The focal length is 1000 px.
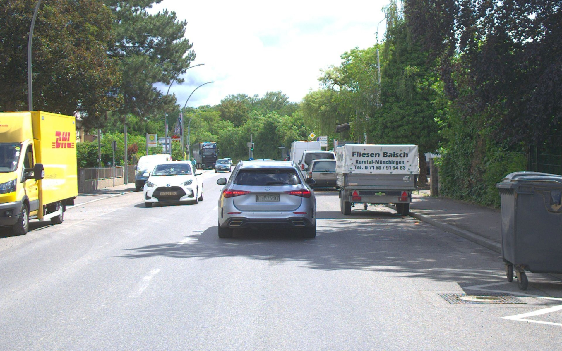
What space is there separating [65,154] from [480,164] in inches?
449

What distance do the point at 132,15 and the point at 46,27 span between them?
28.8ft

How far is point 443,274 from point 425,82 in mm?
29855

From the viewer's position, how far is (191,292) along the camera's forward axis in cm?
1137

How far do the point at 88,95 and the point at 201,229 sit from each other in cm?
2340

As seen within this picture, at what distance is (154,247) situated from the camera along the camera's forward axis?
17.1 m

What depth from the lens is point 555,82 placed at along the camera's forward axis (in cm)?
1797

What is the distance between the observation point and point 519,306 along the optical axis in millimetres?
10331

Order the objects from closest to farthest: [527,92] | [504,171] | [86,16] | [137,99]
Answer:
[527,92] < [504,171] < [86,16] < [137,99]

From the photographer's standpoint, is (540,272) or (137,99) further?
(137,99)

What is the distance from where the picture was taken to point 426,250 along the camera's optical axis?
16.6m

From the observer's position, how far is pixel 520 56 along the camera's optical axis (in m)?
19.7

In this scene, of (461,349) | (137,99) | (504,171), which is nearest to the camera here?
(461,349)

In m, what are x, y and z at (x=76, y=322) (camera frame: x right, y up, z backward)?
(-1.88, -1.39, -9.34)

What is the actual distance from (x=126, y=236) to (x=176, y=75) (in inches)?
1186

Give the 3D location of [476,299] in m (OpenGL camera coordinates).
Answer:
(2.13, -1.37, -10.78)

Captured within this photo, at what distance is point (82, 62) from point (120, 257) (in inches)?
1053

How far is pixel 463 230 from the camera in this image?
19.6 m

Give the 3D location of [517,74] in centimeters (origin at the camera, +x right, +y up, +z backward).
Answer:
(473, 192, -1991)

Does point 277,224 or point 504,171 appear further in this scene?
point 504,171

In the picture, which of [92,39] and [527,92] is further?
[92,39]

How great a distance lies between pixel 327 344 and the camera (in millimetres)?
8313

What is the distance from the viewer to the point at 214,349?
8.02 m
